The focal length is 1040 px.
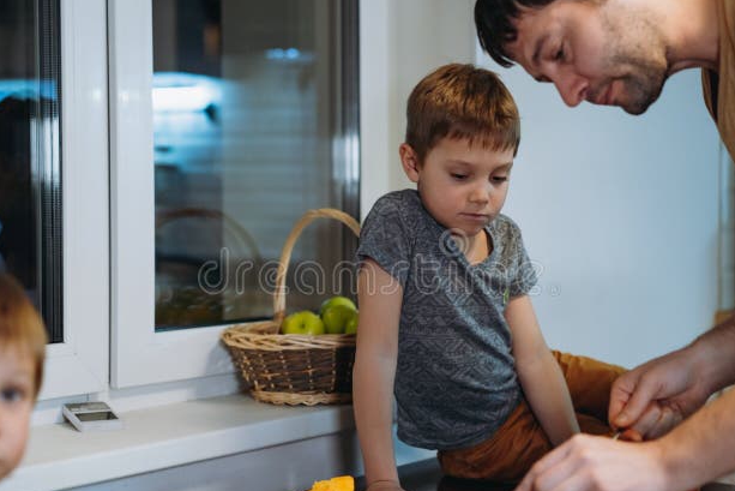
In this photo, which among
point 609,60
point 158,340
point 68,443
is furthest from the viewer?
point 158,340

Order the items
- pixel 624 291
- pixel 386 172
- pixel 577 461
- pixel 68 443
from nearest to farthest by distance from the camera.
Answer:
pixel 577 461, pixel 68 443, pixel 386 172, pixel 624 291

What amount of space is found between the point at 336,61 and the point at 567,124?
1.84 feet

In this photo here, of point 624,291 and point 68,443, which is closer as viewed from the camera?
point 68,443

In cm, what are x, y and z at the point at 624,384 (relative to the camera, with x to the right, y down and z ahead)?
(33, 18, 131)

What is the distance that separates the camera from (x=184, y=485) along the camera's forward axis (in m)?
1.50

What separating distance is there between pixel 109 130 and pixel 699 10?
2.92 feet

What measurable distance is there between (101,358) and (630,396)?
0.79 metres

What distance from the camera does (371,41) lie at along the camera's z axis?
6.65 feet

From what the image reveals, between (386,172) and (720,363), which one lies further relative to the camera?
(386,172)

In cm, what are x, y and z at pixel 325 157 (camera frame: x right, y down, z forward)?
(-8, -17, 205)

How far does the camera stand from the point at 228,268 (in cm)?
186

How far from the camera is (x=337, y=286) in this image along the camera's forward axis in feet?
6.79

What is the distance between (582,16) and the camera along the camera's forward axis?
3.84 ft

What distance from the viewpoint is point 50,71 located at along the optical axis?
154cm

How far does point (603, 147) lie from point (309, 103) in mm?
785

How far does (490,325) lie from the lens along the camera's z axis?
1.70 meters

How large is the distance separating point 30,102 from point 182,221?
34 cm

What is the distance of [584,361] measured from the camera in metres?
1.91

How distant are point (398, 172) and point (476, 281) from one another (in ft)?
1.52

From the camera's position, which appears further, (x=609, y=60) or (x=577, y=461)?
(x=609, y=60)

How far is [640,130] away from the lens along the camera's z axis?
2.57 metres

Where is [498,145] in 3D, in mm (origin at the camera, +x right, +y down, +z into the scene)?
(205, -156, 1627)
